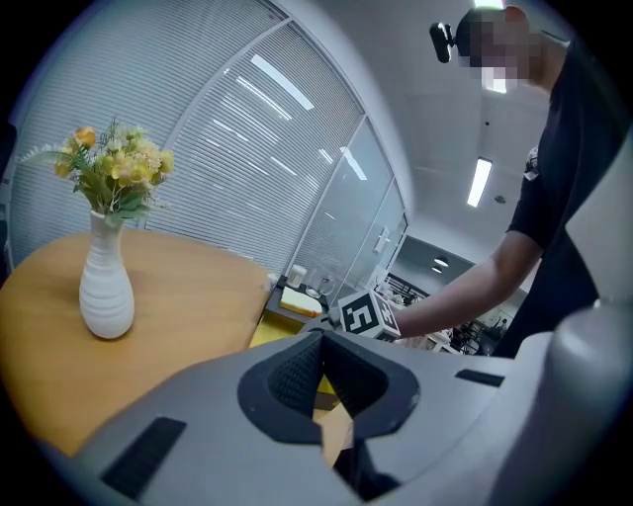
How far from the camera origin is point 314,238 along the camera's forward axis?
1.410 metres

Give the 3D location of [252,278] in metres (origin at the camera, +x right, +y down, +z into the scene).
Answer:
(-0.286, 0.107, 0.622)

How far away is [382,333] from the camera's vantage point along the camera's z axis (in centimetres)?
16.7

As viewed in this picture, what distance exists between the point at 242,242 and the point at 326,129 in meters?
1.097

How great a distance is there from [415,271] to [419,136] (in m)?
3.564

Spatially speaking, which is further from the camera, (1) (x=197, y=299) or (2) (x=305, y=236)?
(2) (x=305, y=236)

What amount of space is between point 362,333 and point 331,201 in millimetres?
1335

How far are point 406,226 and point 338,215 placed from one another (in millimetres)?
2900

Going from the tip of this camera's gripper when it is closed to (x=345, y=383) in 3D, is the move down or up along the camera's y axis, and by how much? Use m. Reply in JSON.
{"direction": "down", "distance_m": 0.024}

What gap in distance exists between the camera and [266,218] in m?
1.007

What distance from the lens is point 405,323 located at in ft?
0.839

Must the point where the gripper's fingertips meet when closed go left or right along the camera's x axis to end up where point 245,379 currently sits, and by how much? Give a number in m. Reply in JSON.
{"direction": "left", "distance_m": 0.037}

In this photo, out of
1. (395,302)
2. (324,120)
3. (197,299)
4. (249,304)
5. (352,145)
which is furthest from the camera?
(395,302)

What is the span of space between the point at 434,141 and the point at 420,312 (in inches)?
115.74

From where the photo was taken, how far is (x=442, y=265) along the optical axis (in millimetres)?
3580

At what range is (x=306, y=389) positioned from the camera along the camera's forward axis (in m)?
0.071

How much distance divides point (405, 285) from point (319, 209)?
399.0cm

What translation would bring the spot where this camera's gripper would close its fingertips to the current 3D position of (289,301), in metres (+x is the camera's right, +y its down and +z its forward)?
(-0.089, 0.084, 0.301)

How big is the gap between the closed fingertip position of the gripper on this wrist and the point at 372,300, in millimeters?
112

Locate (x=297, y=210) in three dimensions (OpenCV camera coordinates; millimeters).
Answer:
(-163, -351, 1152)

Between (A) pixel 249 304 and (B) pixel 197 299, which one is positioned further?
(A) pixel 249 304

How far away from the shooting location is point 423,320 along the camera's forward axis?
0.237 metres

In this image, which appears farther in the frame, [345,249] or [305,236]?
[345,249]

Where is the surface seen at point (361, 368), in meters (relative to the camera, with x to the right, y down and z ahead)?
(0.022, 0.057, 0.062)

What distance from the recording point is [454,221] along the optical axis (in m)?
2.837

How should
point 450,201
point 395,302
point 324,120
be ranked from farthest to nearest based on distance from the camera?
point 450,201, point 395,302, point 324,120

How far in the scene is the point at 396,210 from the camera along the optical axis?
251.9 cm
